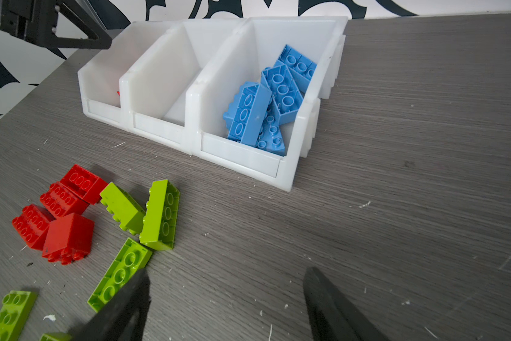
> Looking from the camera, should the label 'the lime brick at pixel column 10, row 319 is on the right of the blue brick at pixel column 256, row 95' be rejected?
Yes.
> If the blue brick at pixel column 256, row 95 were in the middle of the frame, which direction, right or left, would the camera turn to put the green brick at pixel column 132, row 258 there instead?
Left.
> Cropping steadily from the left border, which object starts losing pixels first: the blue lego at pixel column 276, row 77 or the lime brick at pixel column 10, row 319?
The lime brick.
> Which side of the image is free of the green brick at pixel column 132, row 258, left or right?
Right.
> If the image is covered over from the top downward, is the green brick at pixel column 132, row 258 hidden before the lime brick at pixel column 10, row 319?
Yes.
